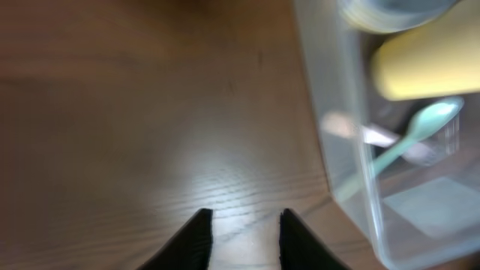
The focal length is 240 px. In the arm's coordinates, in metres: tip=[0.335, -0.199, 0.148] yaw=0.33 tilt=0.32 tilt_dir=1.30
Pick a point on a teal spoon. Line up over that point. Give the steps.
Teal spoon: at (430, 119)
Going straight down, the gripper lands at: (212, 140)
Gap right in the picture: about 0.259 m
Gap up in the picture: about 0.017 m
Picture right, in the arm's axes = (cos(yaw), sin(yaw)) = (cos(0.33), sin(0.33)) = (0.946, 0.324)
Picture up, in the arm's axes = (-sin(yaw), cos(yaw)) = (-0.324, 0.946)
Move = gap right * picture right + gap up * picture up = 0.259 * (0.946, 0.324) + 0.017 * (-0.324, 0.946) = (0.240, 0.100) m
New position = tip + move = (0.335, -0.199) + (0.240, 0.100) = (0.575, -0.099) m
Length of the move = sqrt(0.240^2 + 0.100^2) = 0.260 m
Lined up to begin with (within 0.02 m)? 0.260 >= 0.02, so no
